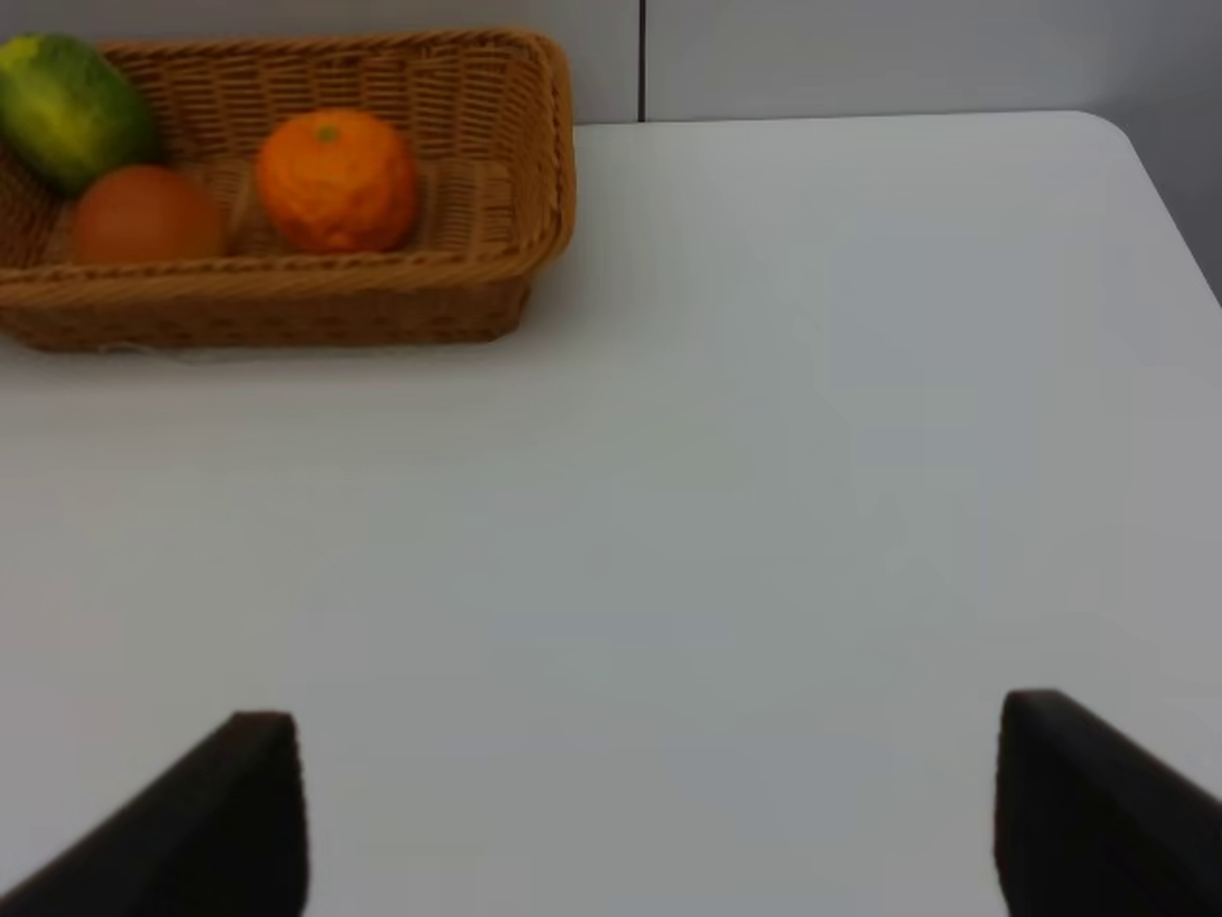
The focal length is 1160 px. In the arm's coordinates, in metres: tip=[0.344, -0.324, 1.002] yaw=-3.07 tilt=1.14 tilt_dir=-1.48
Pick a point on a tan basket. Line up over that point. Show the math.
Tan basket: at (289, 316)
Where the gripper would land: below the image
Offset right in the image: about -0.144 m
Offset up in the image: about 0.343 m
Image right, in the arm's axes = (cos(yaw), sin(yaw)) = (cos(-3.07), sin(-3.07)) = (-0.997, -0.072)
Image up, in the arm's axes = (-sin(yaw), cos(yaw)) = (0.072, -0.997)
Move = offset right * image right + offset up * image up = -0.144 * (-0.997, -0.072) + 0.343 * (0.072, -0.997) = (0.168, -0.332) m
New position = tip + move = (0.344, -0.324) + (0.168, -0.332) = (0.512, -0.656) m
Distance to move = sqrt(0.168^2 + (-0.332)^2) = 0.372 m
Lined up to begin with (within 0.02 m)? 0.372 >= 0.02, so no
